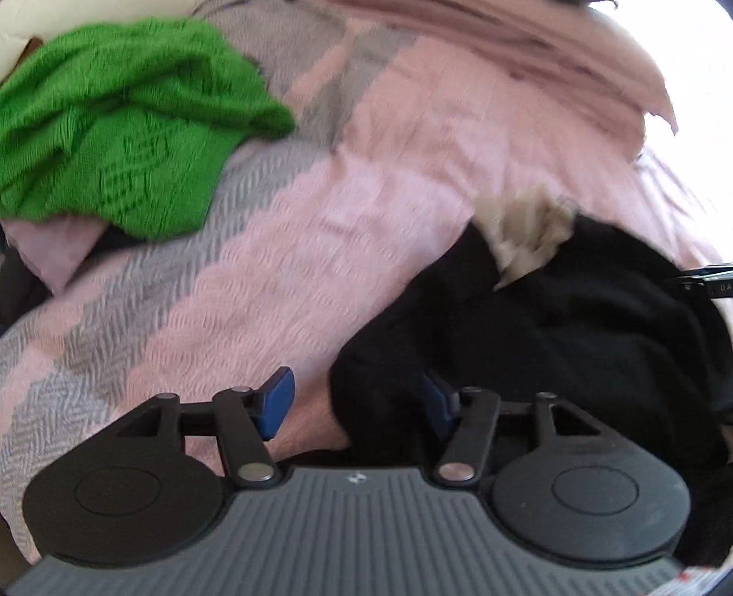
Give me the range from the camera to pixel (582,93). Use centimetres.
approx. 34.9 centimetres
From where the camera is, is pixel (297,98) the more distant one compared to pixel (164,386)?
yes
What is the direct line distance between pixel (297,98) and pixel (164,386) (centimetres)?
approx. 27.9 centimetres
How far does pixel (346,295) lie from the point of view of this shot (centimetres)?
approx. 19.6 centimetres
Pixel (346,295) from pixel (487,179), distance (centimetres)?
approx. 16.0 centimetres
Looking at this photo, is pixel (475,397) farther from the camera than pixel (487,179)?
no
